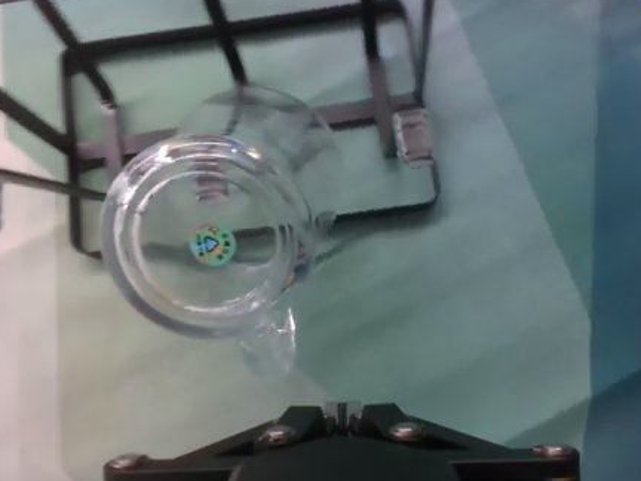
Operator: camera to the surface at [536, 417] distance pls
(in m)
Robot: 0.341m
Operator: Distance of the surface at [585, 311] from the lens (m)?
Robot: 0.349m
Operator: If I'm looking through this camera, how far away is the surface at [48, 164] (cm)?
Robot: 38.7cm
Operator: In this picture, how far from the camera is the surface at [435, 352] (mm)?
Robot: 351mm
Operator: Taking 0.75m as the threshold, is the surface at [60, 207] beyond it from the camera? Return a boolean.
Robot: false
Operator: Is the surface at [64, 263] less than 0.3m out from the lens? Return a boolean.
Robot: false
